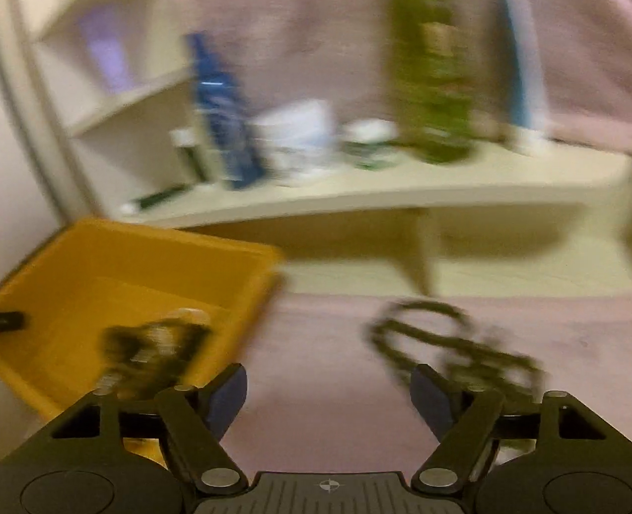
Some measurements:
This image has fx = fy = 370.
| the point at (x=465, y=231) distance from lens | 33.6 centimeters |
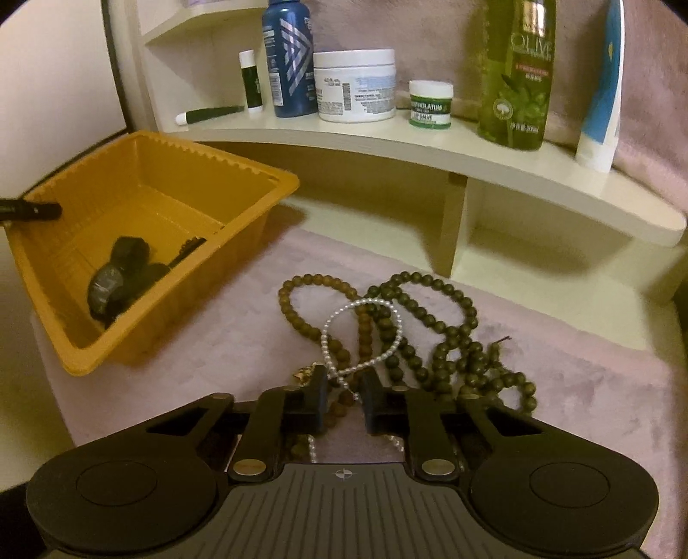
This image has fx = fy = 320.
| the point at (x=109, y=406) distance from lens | 16.2 centimeters |
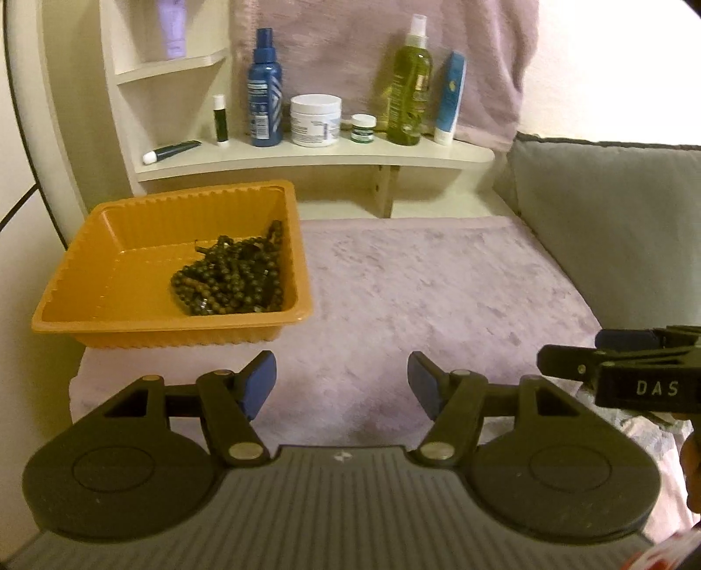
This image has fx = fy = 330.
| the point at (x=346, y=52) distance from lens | 34.2 centimeters |
